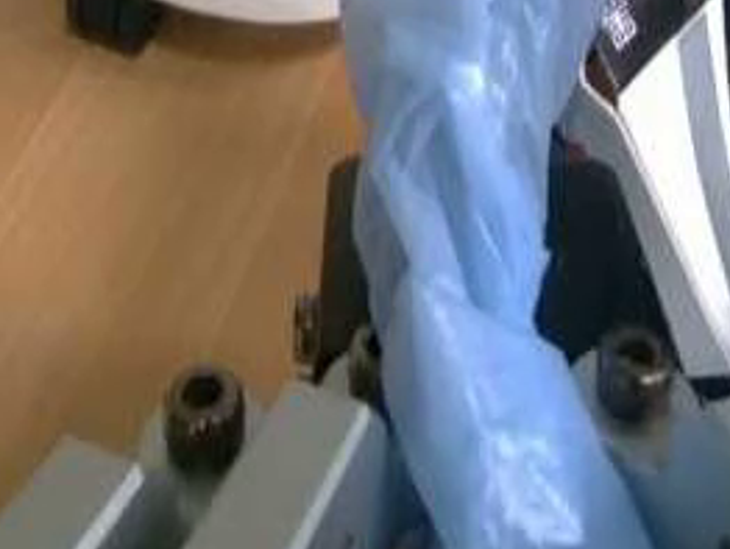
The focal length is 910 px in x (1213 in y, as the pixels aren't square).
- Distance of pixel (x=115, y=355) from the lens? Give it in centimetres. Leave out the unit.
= 51.5
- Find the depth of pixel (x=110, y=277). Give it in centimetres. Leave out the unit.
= 53.0
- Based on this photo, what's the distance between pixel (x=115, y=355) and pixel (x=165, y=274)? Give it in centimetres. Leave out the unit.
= 4.5
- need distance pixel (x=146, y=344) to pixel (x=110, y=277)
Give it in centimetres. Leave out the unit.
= 3.8
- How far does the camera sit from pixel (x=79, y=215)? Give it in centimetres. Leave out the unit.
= 54.1
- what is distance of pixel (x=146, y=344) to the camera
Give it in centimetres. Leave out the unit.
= 51.9
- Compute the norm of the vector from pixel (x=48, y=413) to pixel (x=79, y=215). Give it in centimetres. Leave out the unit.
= 9.1
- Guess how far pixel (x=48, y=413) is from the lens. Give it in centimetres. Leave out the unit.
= 50.0
